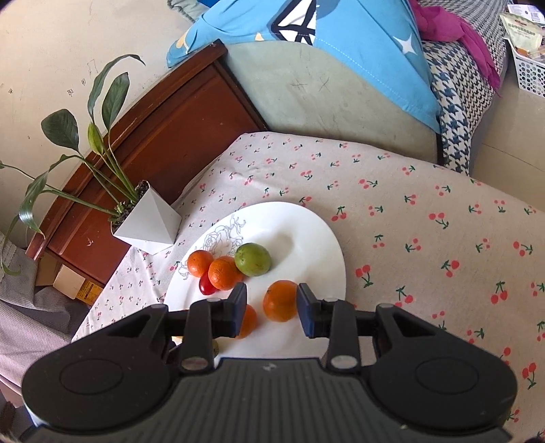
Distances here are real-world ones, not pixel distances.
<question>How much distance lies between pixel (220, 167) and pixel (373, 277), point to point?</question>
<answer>Approx. 31.8 cm.</answer>
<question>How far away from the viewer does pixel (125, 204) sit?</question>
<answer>Approx. 33.0 cm.</answer>
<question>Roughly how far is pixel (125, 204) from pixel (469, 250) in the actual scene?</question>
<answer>Approx. 40.7 cm.</answer>
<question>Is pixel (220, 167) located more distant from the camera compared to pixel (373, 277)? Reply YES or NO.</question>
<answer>YES.</answer>
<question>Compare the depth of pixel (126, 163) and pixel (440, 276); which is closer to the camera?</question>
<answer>Pixel (440, 276).</answer>
